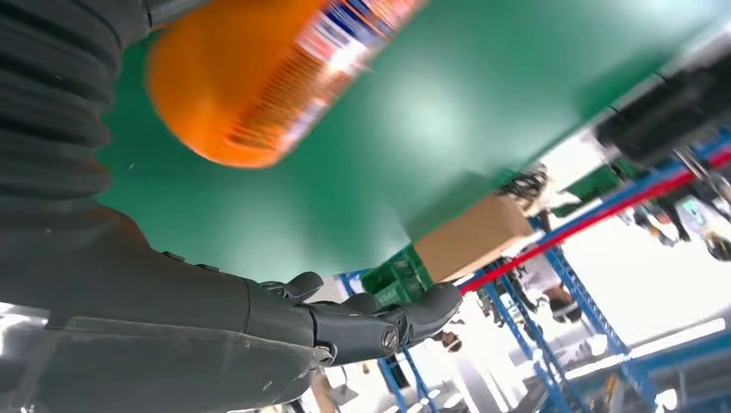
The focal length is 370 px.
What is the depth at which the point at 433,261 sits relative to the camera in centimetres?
91.2

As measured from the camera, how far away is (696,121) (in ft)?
2.419

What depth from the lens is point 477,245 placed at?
858mm
